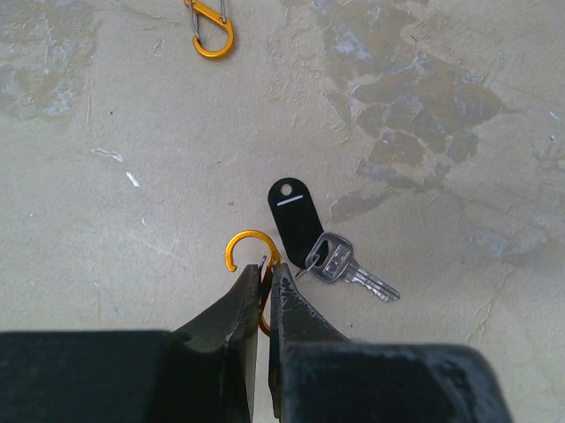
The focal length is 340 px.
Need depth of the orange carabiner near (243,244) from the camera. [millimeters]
179 millimeters
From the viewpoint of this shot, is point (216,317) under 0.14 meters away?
yes
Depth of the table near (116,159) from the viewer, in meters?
0.180 meters
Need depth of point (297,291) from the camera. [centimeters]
10.9 centimeters
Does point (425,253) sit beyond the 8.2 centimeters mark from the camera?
yes
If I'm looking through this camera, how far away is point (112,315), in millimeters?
174 millimeters
